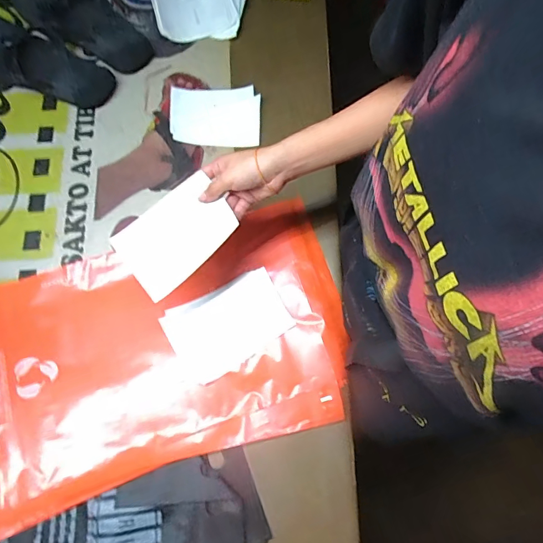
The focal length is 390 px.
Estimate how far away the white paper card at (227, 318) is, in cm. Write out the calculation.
Opposite edges: (174, 354), (282, 301)
Physical size ≈ 18.0 cm
Size in pixels = sqrt((282 - 174)^2 + (354 - 301)^2) = 120 px
Distance = focal length * physical size / size in pixels = 390 * 18.0 / 120 = 58.5 cm
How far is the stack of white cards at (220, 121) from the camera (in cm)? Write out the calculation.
Opposite edges: (169, 117), (260, 117)
Physical size ≈ 16.6 cm
Size in pixels = 260 - 169 = 91 px
Distance = focal length * physical size / size in pixels = 390 * 16.6 / 91 = 71.1 cm
